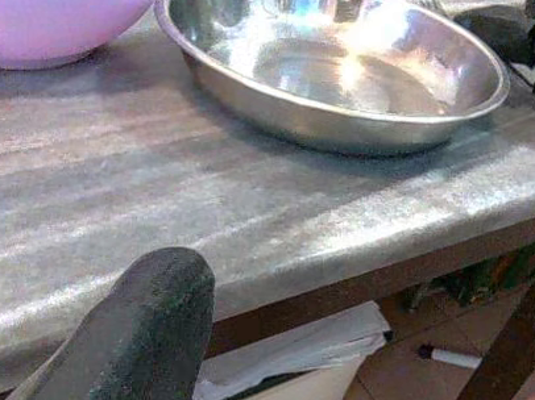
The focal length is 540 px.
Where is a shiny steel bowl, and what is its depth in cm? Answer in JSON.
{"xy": [340, 67], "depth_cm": 27.9}
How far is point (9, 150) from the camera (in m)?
0.186
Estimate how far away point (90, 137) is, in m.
0.201
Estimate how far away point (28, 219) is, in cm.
16.5
